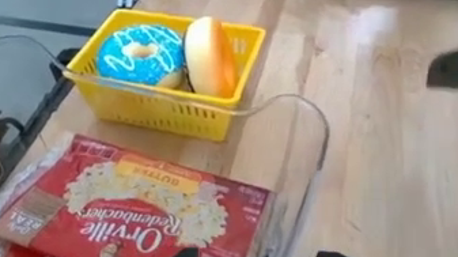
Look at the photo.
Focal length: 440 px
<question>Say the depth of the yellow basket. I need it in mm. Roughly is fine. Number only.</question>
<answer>367</answer>
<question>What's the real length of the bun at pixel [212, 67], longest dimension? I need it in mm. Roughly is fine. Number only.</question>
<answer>67</answer>
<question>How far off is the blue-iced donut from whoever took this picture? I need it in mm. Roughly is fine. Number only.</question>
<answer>375</answer>
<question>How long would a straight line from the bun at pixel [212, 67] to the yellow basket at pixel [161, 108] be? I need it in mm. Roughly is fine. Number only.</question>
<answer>54</answer>
